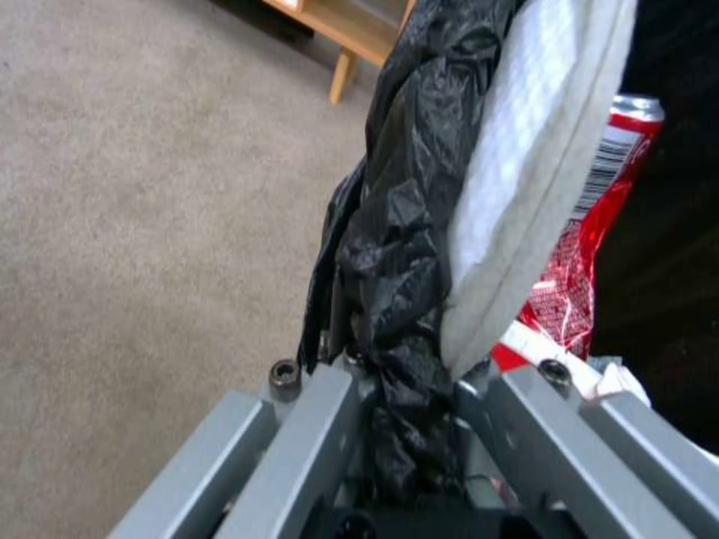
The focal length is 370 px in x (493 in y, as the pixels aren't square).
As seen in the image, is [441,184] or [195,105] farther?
[195,105]

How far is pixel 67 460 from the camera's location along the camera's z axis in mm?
431

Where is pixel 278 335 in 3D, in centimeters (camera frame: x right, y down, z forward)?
(-13.7, 8.7, 62.9)

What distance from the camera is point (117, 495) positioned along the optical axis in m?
0.430

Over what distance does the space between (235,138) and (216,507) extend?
927 mm

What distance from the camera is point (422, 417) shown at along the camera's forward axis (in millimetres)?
95

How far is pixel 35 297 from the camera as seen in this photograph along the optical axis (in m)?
0.530

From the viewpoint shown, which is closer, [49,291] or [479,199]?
[479,199]

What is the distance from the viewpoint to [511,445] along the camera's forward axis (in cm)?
8.5

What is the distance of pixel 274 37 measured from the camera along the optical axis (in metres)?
1.306

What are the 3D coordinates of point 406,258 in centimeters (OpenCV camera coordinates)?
(1.2, -0.2, 9.4)

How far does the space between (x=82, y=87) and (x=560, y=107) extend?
1.026 m

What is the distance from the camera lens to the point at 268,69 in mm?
1163

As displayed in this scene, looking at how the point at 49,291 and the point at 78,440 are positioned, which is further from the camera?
the point at 49,291

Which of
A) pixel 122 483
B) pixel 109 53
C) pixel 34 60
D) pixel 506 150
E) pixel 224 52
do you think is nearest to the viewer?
pixel 506 150

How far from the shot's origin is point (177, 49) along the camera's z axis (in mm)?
1034

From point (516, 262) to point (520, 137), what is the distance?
0.022 metres

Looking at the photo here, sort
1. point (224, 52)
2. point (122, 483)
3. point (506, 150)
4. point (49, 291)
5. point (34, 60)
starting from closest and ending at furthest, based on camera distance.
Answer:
point (506, 150), point (122, 483), point (49, 291), point (34, 60), point (224, 52)

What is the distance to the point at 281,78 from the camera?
3.802 ft

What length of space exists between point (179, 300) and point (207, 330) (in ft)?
0.218

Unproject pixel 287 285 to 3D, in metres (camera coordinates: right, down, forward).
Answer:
(-0.137, 0.025, 0.701)

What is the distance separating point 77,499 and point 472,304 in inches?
20.27

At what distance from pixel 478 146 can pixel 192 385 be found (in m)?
0.535
